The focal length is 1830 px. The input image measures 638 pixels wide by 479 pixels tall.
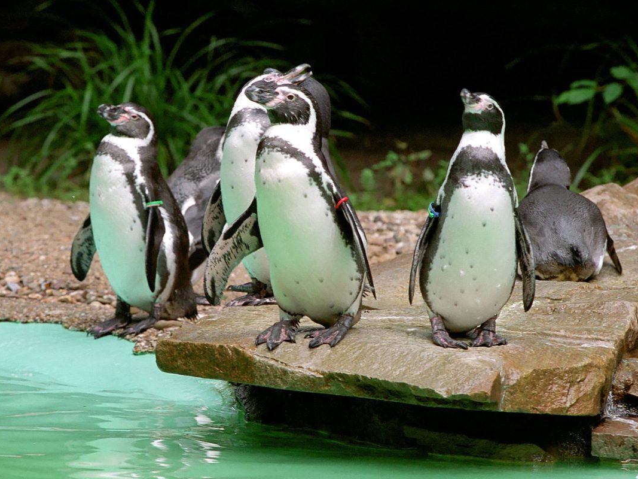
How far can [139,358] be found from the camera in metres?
8.14

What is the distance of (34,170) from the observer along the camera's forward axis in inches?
719

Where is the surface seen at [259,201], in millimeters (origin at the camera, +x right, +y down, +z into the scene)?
(-199, -127, 6112)

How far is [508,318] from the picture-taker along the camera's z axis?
697cm

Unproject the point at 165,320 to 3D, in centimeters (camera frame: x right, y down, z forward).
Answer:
(-76, 40, 912)

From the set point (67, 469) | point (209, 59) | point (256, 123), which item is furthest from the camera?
point (209, 59)

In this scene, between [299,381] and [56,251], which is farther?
[56,251]

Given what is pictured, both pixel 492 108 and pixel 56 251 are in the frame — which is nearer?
pixel 492 108

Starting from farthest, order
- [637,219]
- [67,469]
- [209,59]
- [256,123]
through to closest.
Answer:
[209,59], [637,219], [256,123], [67,469]

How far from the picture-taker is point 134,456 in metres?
5.66

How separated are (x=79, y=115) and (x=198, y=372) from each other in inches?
439

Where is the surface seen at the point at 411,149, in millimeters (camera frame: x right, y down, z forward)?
(1006, -977, 20037)

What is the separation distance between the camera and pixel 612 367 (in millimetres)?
5841

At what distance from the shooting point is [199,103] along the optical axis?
16.2m

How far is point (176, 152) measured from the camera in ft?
51.8

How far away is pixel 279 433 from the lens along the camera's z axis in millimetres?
6589

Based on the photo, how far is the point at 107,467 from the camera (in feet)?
17.6

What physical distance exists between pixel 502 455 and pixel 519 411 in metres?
0.48

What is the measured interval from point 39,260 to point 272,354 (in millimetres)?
5822

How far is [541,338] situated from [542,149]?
3.98 metres

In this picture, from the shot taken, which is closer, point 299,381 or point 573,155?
point 299,381

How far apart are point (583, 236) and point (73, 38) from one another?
12.9 meters

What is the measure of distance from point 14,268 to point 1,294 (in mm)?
710
